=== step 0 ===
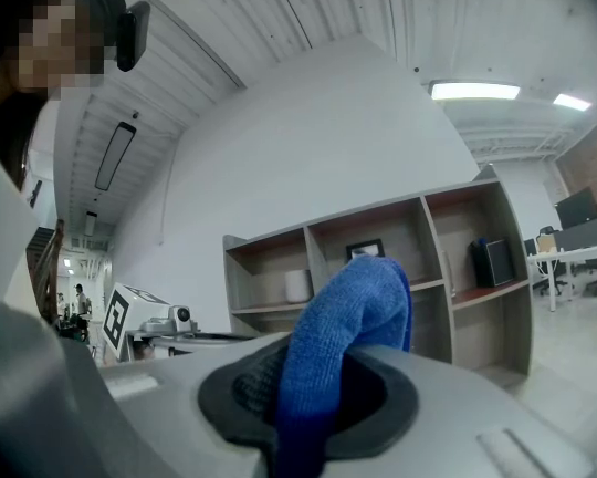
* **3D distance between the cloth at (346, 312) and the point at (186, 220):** 1275 millimetres
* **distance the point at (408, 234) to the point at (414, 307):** 229 millimetres
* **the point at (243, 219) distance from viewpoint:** 796 millimetres
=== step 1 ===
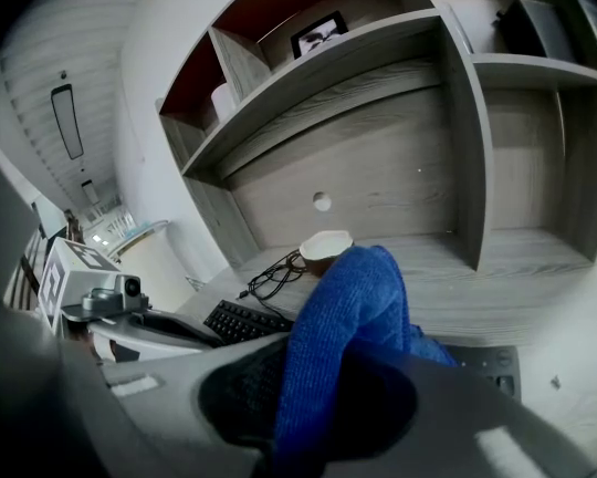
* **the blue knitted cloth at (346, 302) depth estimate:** 73 millimetres
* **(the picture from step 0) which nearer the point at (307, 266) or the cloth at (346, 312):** the cloth at (346, 312)
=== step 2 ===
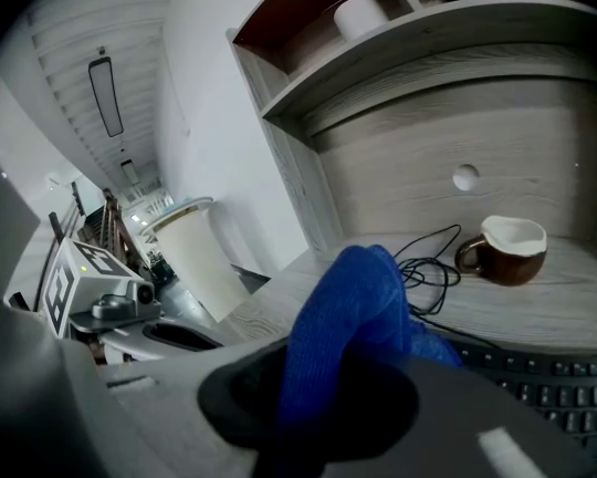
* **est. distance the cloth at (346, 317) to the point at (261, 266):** 1179 millimetres
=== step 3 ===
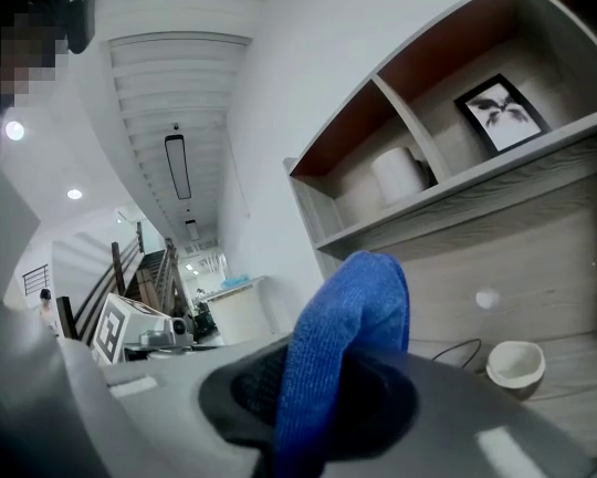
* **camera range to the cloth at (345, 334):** 68 millimetres
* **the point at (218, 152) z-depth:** 2167 millimetres
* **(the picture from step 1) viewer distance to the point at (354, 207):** 372 millimetres
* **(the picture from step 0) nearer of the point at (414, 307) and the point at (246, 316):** the point at (414, 307)
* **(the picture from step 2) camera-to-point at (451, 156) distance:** 214 millimetres
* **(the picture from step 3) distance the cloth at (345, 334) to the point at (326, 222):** 408 millimetres
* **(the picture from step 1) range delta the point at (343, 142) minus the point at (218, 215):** -201 millimetres
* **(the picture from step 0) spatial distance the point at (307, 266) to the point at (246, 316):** 291 millimetres
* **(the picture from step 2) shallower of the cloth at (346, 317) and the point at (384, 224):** the cloth at (346, 317)
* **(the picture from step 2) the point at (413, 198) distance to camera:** 300 millimetres
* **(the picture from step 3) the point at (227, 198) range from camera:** 2213 millimetres
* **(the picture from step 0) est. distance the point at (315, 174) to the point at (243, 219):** 397 millimetres
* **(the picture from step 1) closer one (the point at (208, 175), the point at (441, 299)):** the point at (441, 299)
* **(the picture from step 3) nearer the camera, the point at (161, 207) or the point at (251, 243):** the point at (251, 243)
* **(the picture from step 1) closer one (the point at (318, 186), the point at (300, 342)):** the point at (300, 342)
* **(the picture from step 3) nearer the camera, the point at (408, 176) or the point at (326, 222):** the point at (408, 176)
